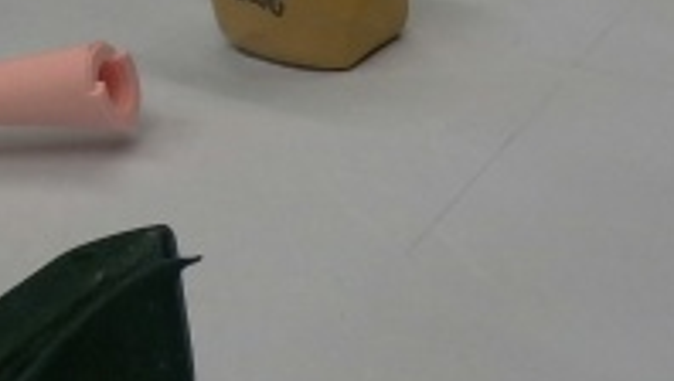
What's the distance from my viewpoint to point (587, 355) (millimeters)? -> 173 millimeters
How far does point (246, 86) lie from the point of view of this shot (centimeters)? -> 31.6 centimeters
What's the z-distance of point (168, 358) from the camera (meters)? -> 0.083 meters
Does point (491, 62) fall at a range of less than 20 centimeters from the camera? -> nope
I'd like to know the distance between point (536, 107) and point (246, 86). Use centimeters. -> 11.8 centimeters
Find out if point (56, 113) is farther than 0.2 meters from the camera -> yep
